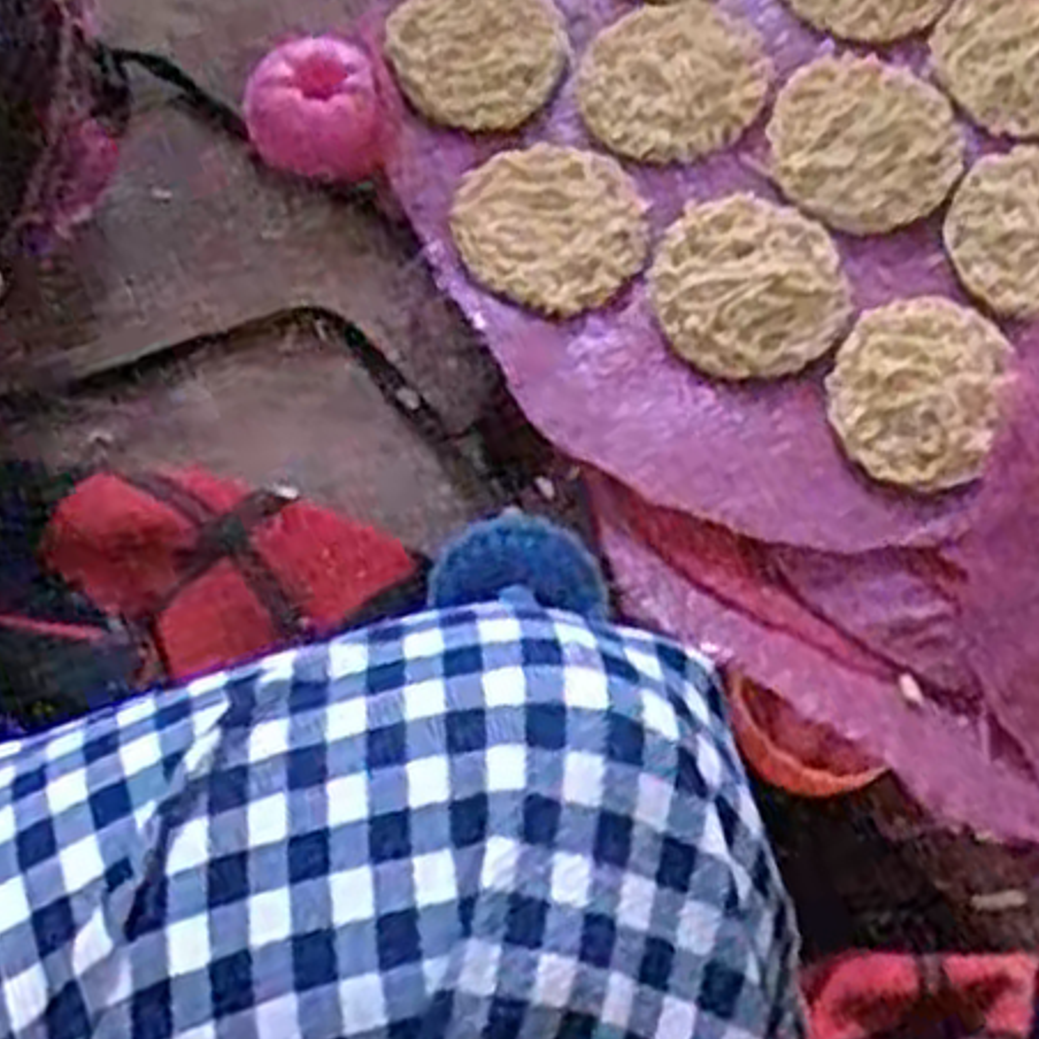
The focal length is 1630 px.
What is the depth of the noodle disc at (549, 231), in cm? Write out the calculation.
Edge pixels: (448, 228), (650, 229)
True span ≈ 8.1 cm
Span in the image = √((650 - 448)² + (229 - 228)²) = 202 px
Distance from the camera = focal length × true span / span in the image = 1630 × 8.1 / 202 = 65.4 cm
